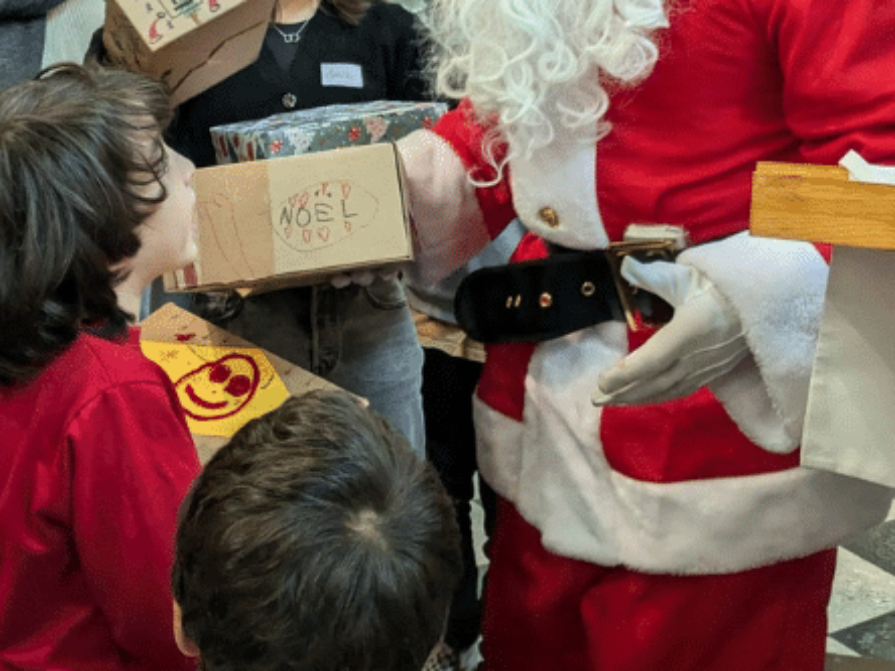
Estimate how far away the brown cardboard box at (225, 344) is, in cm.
184.5
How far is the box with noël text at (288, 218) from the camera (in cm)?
182.7
